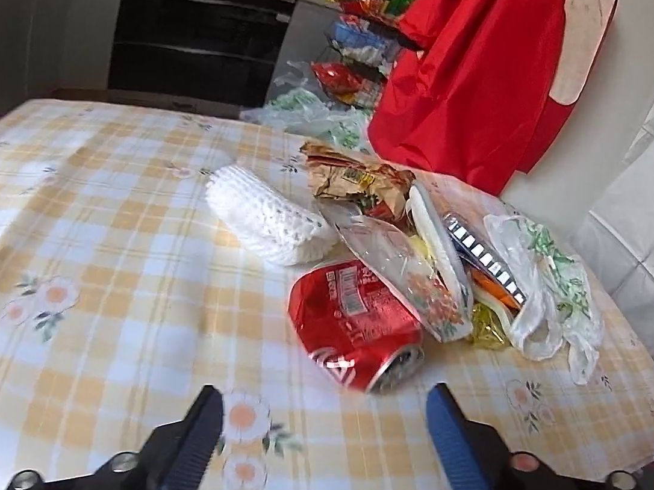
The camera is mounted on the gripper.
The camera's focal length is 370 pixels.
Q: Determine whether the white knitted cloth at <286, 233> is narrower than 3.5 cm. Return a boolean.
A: false
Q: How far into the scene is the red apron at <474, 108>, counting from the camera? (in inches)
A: 22.6 in
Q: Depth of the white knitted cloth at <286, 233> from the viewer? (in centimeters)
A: 31.6 cm
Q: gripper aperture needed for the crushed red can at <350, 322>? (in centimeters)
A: 10.5 cm
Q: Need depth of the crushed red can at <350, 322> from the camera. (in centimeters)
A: 27.1 cm
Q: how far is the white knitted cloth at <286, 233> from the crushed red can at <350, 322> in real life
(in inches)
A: 3.9 in
